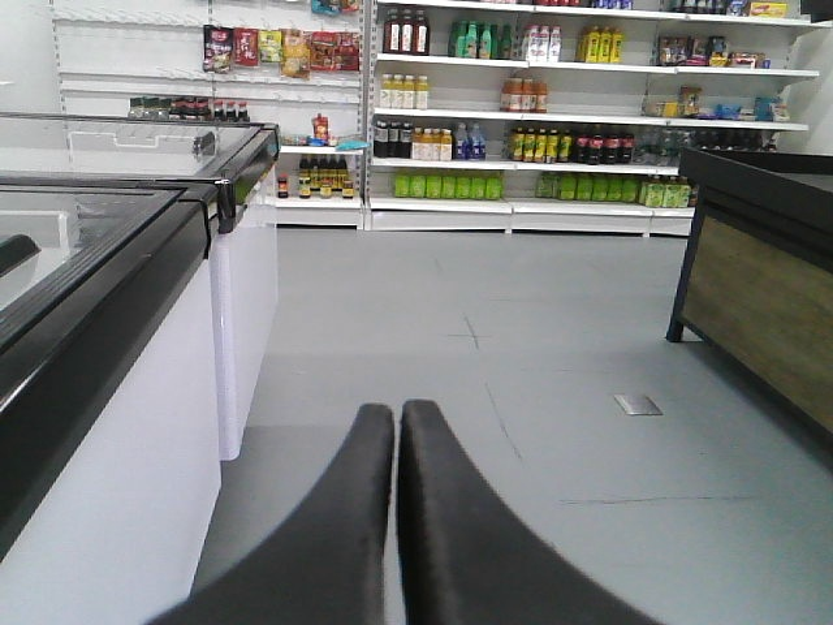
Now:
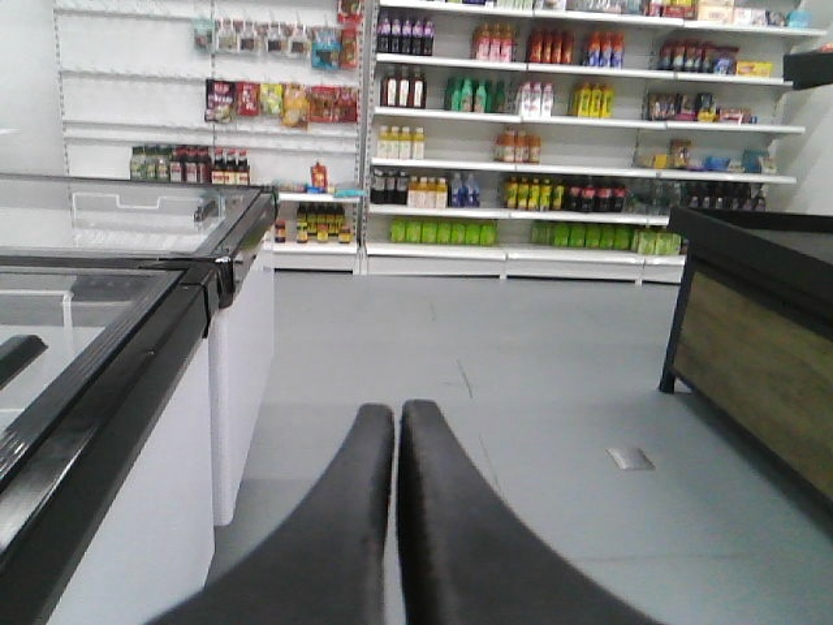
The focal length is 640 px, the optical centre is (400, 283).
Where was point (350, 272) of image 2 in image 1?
[354, 228]
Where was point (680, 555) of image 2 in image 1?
[687, 493]
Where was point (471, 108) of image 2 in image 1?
[477, 54]
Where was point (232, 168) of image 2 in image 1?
[232, 119]
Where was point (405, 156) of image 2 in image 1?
[409, 106]
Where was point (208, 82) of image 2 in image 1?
[206, 29]
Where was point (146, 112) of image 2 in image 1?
[143, 62]
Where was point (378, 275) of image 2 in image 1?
[382, 230]
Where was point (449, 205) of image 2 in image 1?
[454, 157]
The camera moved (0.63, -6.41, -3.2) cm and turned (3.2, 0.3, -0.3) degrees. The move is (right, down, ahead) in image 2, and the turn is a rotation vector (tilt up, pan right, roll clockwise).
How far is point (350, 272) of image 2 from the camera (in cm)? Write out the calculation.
Same point in image 1: (354, 228)
Lens distortion: small
Without the rotation = (354, 228) rotated by (-3.2, -0.3, 0.3) degrees = (351, 264)
Parallax in y = 264 − 272 = -8 px, too small to triangulate
Depth ≈ 398.5 cm
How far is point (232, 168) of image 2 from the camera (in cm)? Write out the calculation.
Same point in image 1: (232, 119)
Lens distortion: small
Without the rotation = (232, 119) rotated by (-3.2, -0.3, 0.3) degrees = (231, 156)
Parallax in y = 156 − 168 = -12 px
Pixels from centre = 156 − 283 = -127 px
Depth = (focal length × move down − pixels from centre × move ahead) ÷ parallax = (640 × (-6.41) − (-127) × (-3.2)) ÷ (-12) = (-4102.4 − 406.4) ÷ (-12) = -4508.8 ÷ (-12) = 375.7 cm
